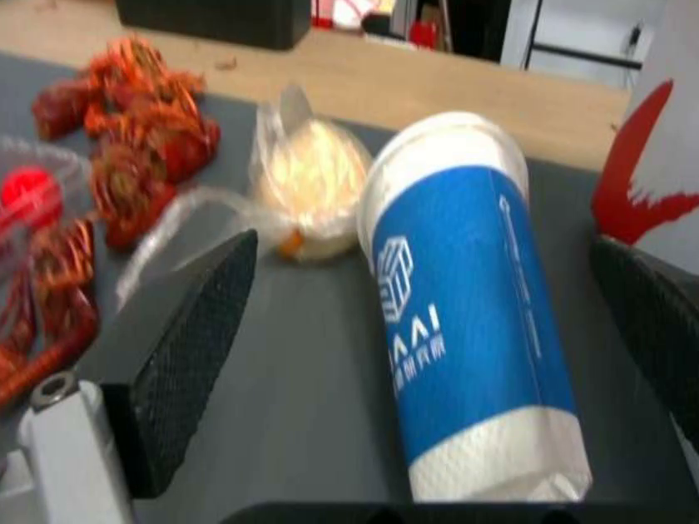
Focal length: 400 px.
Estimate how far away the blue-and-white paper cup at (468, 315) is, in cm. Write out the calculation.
Physical size ≈ 6.8 cm
Edge pixels: (385, 333), (549, 299)
Apparent size = √((549 - 385)² + (333 - 299)²) = 167 px
Distance = focal length × physical size / apparent size = 400 × 6.8 / 167 = 16.3 cm
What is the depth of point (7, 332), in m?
0.184
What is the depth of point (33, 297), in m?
0.195
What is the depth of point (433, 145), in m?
0.183
